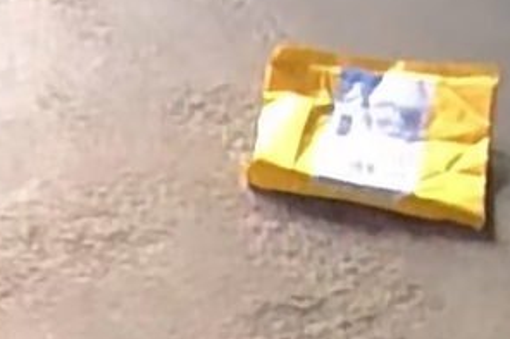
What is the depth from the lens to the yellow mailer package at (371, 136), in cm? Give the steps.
Edges: (255, 127), (491, 152)
True size across the view ≈ 18.0 cm
Size in pixels = √((491 − 255)² + (152 − 127)²) = 237 px
Focal length ≈ 1160 px
Depth = focal length × true size / size in pixels = 1160 × 18.0 / 237 = 88.1 cm
